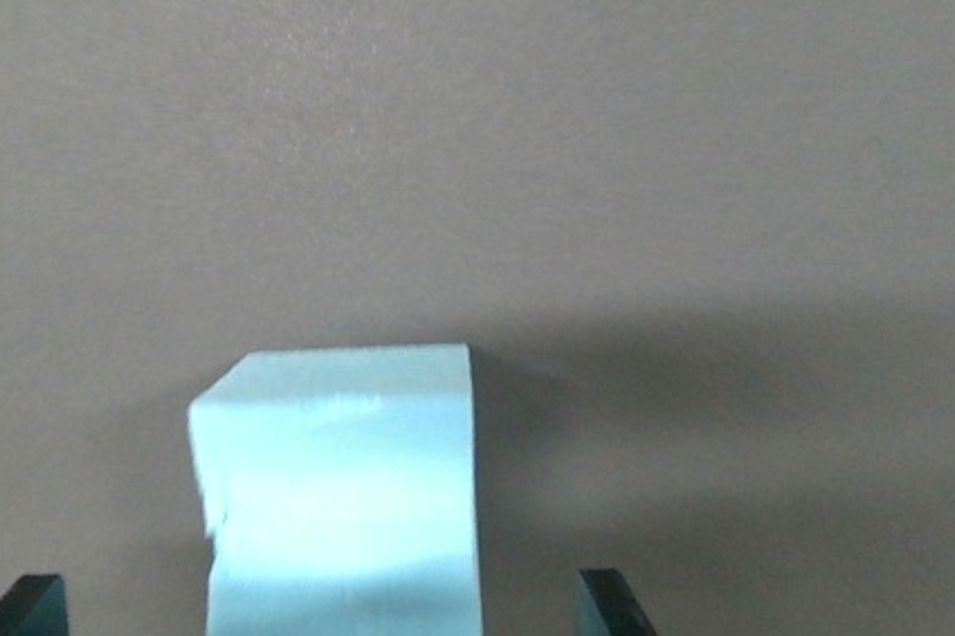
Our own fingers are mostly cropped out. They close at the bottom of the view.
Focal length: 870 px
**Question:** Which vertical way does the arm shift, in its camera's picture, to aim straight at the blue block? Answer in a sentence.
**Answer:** Shift up, then it points at the blue block.

